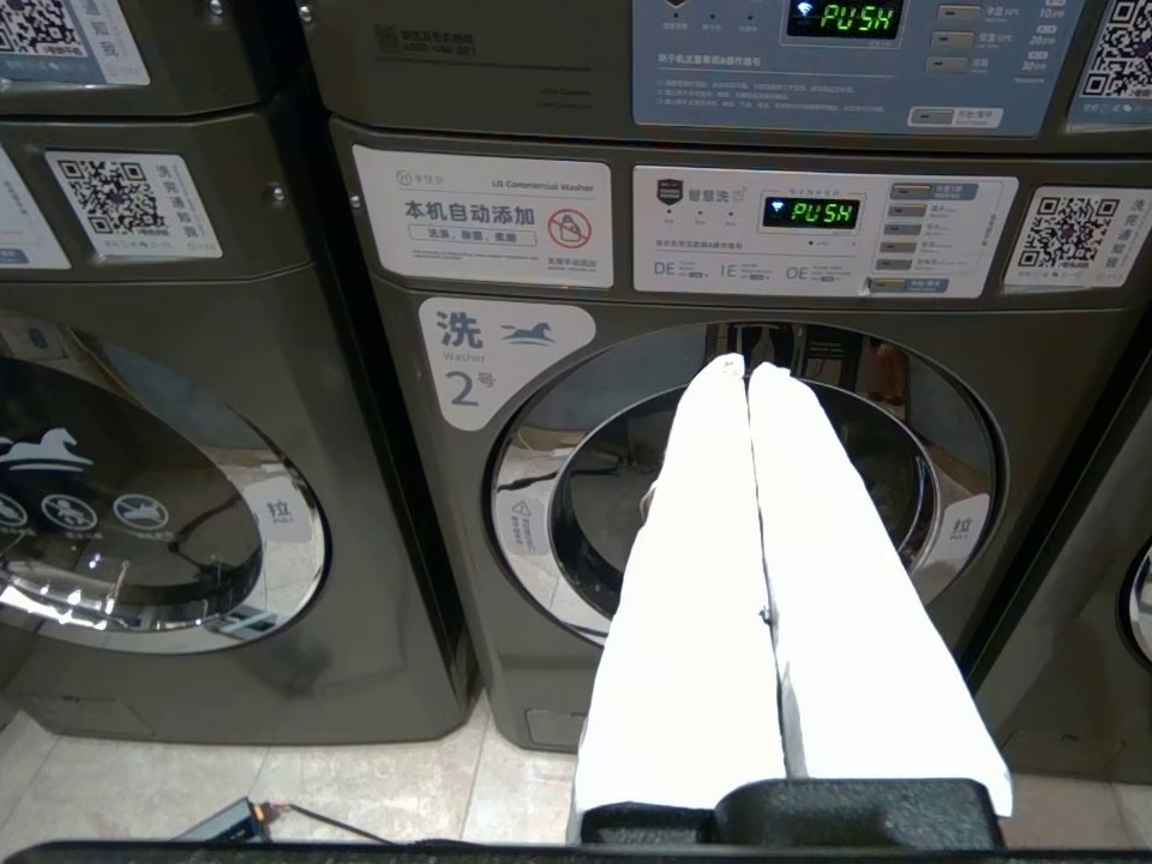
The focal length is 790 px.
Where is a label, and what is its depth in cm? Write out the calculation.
Location: (478, 217)
Edge pixels: (366, 210), (611, 227)
Size in the image = √((611 − 366)² + (227 − 210)²) = 246 px
Actual size ≈ 18.8 cm
Distance = focal length × actual size / size in the image = 790 × 18.8 / 246 = 60.4 cm
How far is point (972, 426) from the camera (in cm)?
75.9
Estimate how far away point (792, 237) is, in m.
0.60
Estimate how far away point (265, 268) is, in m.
0.66
